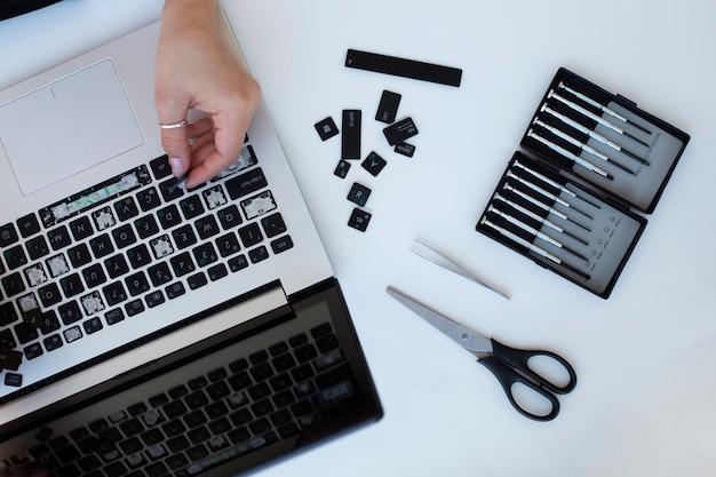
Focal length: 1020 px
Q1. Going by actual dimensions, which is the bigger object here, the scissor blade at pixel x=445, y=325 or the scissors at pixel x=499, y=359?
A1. The scissors.

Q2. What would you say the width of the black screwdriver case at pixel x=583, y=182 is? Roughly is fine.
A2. 12 cm.

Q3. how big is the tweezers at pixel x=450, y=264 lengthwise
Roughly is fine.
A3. 9 cm.

